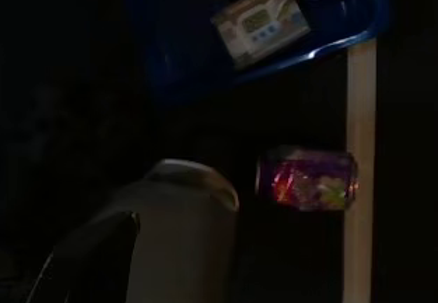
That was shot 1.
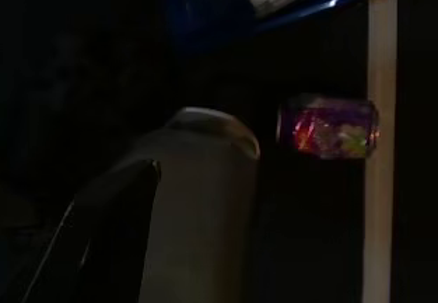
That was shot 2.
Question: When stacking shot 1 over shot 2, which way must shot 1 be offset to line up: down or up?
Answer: up

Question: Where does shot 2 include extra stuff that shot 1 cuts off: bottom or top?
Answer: bottom

